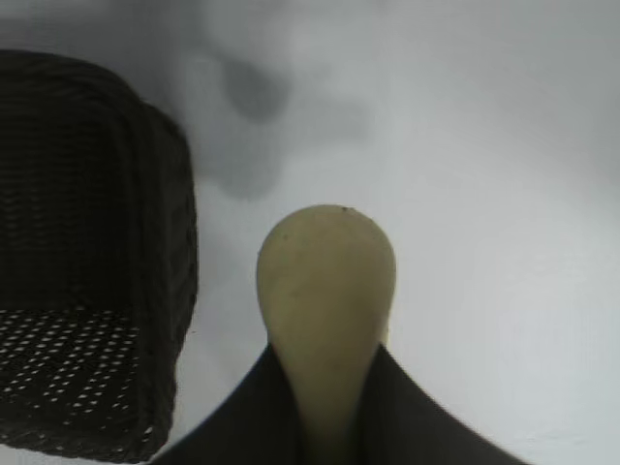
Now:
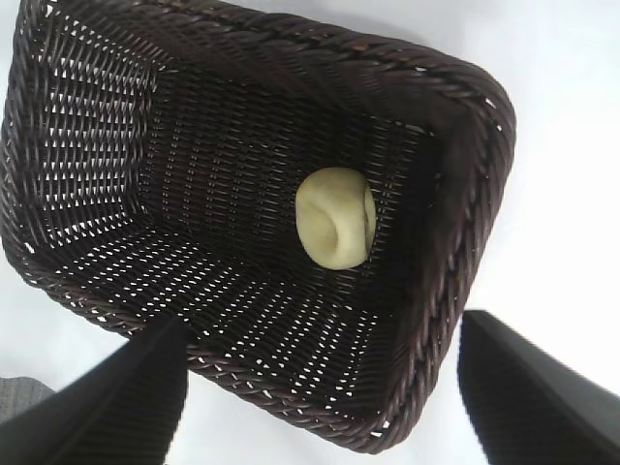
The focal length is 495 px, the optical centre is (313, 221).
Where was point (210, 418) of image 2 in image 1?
out of view
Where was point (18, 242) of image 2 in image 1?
out of view
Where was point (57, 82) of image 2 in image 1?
out of view
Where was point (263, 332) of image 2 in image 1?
[31, 372]
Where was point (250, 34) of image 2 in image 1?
out of view
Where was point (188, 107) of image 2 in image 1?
out of view
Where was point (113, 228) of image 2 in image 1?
out of view
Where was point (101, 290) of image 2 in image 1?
out of view
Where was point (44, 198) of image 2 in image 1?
out of view
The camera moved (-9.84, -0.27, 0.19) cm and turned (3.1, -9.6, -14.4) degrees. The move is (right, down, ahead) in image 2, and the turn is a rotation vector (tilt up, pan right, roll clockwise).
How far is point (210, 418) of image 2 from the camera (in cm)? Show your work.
Same point in image 1: out of view, so can't triangulate
Depth by eye ≈ 39.6 cm
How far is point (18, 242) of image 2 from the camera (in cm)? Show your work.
Same point in image 1: out of view, so can't triangulate
Depth by eye ≈ 31.9 cm
